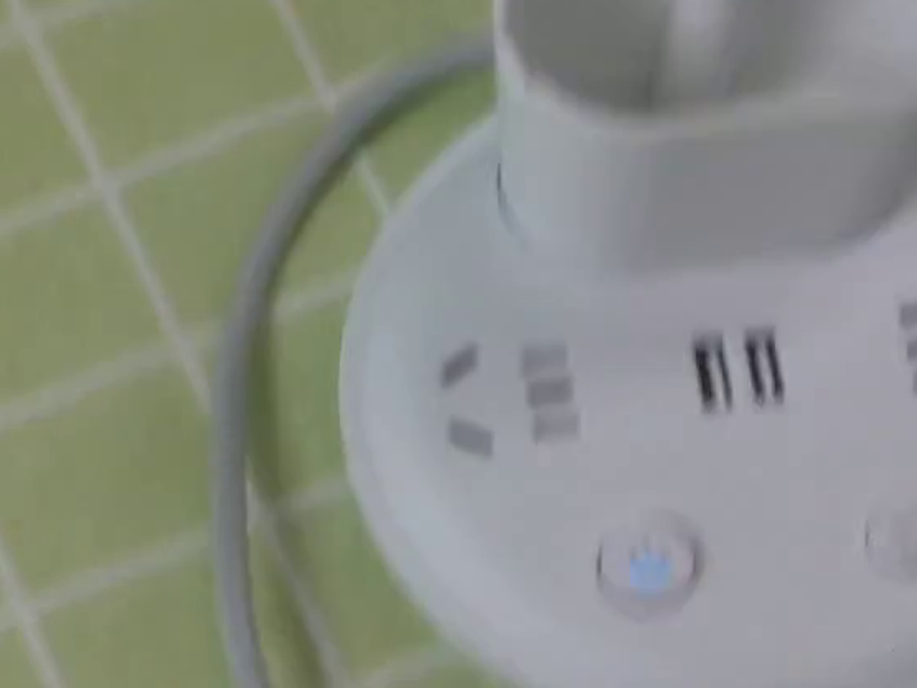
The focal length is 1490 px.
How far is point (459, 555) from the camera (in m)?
0.244
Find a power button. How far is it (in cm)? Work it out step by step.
Pixel: (653, 546)
Opposite edges: (597, 564), (700, 564)
Size in the image = 700 − 597 = 103 px
Physical size ≈ 1.6 cm
Distance from the camera = focal length × physical size ÷ size in the image = 1490 × 1.6 ÷ 103 = 23.1 cm
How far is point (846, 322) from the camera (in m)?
0.248
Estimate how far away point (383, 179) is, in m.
0.289
